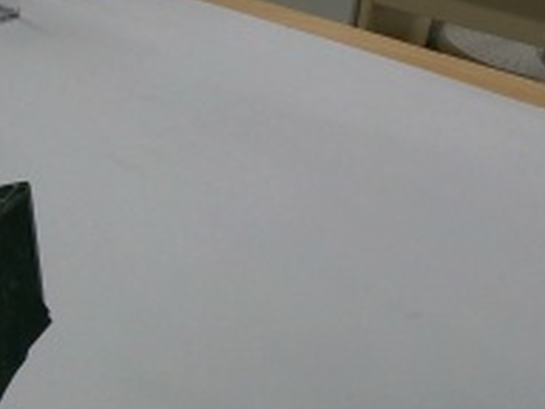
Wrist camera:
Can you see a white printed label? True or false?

False.

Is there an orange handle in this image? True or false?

False.

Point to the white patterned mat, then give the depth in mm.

I'd need a view that shows the white patterned mat, and this one doesn't.

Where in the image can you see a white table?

(296,157)

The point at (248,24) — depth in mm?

456 mm.

